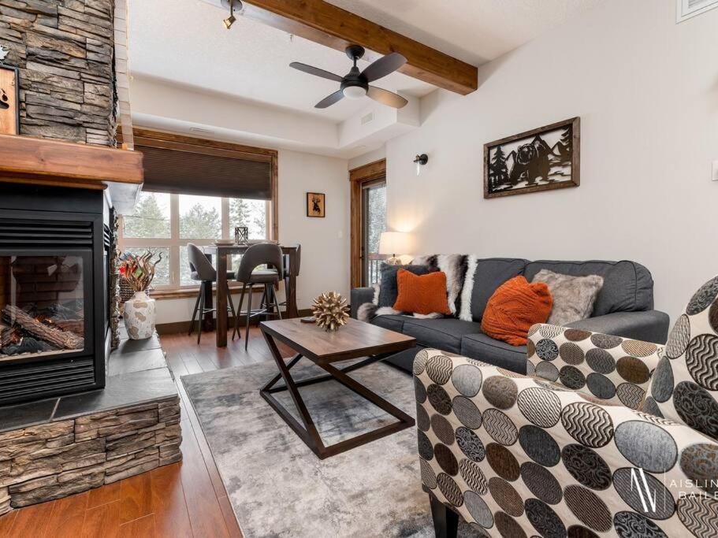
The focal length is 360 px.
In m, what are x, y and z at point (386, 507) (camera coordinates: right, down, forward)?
(0.10, 0.90, 1.37)

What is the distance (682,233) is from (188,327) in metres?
4.70

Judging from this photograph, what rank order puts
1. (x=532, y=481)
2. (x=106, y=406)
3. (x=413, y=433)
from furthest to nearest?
1. (x=413, y=433)
2. (x=106, y=406)
3. (x=532, y=481)

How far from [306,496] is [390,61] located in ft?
8.09

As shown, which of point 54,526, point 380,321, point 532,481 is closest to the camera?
point 532,481

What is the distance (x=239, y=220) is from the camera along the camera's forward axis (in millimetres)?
4806

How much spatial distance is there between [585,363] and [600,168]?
6.33 ft

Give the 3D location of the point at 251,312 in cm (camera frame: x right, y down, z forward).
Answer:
(-120, 49, 405)

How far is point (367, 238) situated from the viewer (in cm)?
544

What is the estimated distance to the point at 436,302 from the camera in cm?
303

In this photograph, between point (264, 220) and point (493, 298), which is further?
point (264, 220)

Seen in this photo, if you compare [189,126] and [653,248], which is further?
[189,126]

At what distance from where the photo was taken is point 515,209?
10.4ft

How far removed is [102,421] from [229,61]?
10.0ft

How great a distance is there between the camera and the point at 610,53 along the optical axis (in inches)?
99.7

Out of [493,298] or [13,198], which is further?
[493,298]

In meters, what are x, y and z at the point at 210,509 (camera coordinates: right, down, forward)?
(-0.57, 0.92, 1.38)

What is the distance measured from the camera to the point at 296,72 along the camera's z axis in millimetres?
3485

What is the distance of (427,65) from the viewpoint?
9.99ft

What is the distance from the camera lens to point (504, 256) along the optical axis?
128 inches

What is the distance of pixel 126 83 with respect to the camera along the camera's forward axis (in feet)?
6.54

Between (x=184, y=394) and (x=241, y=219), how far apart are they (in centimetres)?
282

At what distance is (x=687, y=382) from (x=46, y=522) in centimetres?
196
